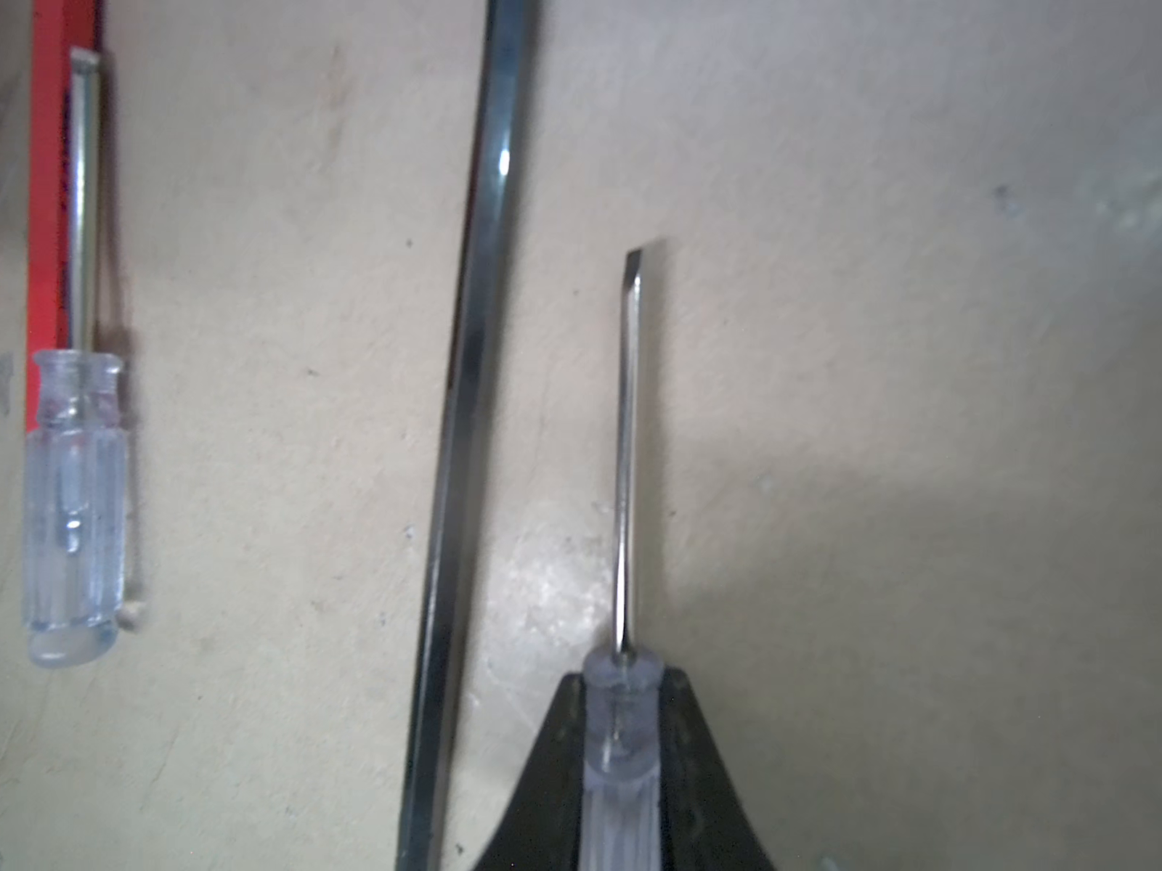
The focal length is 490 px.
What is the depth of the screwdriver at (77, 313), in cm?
11.4
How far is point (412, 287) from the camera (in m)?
0.107
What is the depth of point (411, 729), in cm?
10.9
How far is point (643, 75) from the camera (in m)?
0.093
